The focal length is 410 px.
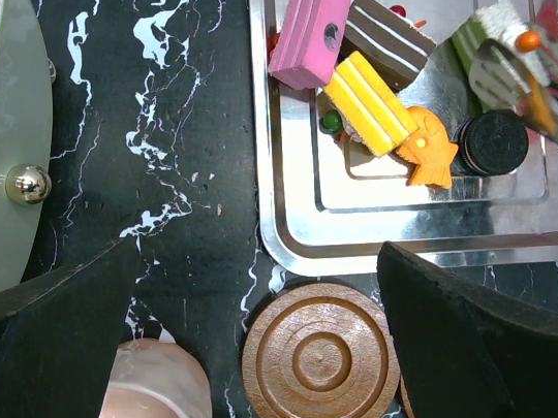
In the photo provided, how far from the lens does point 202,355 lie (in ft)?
0.915

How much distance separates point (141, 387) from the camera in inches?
7.49

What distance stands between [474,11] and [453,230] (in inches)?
6.52

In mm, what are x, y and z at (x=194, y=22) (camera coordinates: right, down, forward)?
(-60, -134, 284)

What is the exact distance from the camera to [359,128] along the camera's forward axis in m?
0.261

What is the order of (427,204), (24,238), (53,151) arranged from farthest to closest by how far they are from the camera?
(427,204) > (53,151) > (24,238)

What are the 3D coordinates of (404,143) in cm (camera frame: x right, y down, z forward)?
(8.6, -4.5, 28.2)

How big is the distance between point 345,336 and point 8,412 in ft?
0.762

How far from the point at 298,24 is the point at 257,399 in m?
0.246

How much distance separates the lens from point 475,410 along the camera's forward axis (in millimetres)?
83

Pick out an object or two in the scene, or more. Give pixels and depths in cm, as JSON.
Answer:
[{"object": "brown saucer", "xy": [319, 360], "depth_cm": 28.0}, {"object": "steel tray", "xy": [288, 244], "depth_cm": 28.1}, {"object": "green-and-white sweet", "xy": [485, 25], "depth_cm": 26.6}, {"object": "pink cup", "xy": [154, 403], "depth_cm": 19.0}]

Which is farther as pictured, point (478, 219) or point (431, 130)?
point (478, 219)

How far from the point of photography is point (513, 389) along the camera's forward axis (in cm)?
7.1

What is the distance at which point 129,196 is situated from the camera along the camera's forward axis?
0.276 metres

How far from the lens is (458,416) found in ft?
0.294

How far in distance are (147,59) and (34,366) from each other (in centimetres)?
24.6

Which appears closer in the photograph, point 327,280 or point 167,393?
point 167,393

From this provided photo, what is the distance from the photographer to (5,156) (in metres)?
0.200
